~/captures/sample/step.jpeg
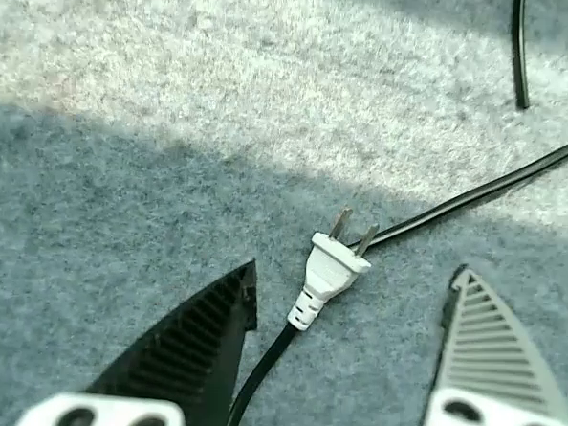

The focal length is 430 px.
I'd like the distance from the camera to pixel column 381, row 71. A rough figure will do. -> Approximately 0.18 metres.
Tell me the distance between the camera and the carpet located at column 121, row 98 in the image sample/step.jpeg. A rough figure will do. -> Approximately 0.17 metres.
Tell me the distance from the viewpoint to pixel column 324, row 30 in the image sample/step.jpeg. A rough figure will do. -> Approximately 0.18 metres.
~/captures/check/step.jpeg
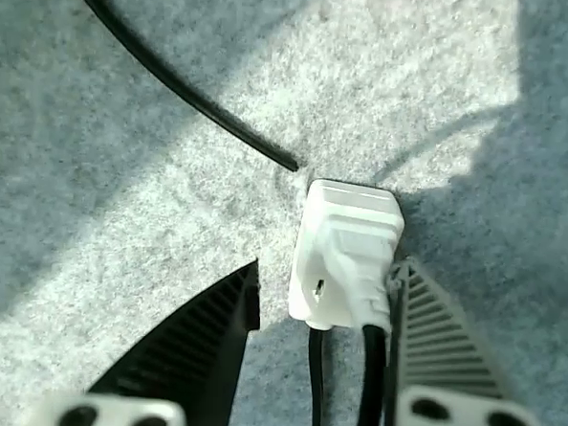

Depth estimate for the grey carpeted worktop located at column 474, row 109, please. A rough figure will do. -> Approximately 0.13 metres.
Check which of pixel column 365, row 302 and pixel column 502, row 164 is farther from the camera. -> Pixel column 502, row 164.
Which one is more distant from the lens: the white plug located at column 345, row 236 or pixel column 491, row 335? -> Pixel column 491, row 335.
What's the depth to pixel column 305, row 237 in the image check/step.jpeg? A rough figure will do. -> Approximately 0.14 metres.
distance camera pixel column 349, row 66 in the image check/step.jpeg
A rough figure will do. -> Approximately 0.13 metres.
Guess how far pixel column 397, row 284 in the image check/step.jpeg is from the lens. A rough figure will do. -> Approximately 0.12 metres.
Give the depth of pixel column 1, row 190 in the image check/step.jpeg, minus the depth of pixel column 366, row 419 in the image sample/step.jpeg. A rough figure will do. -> -0.03 metres.
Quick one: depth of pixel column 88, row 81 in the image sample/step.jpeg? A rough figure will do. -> Approximately 0.17 metres.
